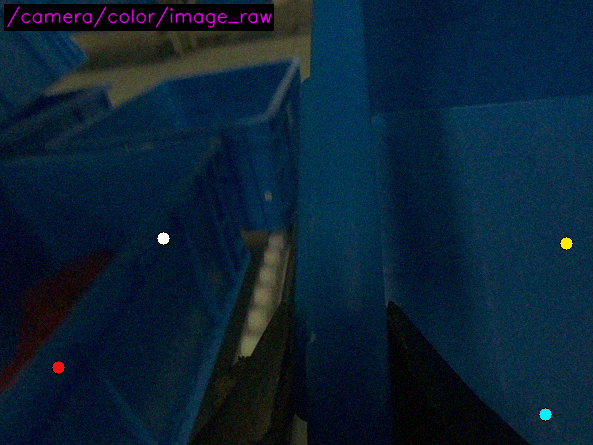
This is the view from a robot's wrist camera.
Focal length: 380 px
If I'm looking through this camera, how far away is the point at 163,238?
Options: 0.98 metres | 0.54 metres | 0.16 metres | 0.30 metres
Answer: 0.30 metres
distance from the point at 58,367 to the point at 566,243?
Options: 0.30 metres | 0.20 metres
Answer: 0.30 metres
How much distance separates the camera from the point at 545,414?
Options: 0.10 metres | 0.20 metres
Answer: 0.20 metres
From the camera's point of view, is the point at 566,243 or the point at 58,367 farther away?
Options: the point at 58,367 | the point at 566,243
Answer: the point at 566,243
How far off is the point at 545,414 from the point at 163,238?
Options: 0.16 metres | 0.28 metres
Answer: 0.28 metres
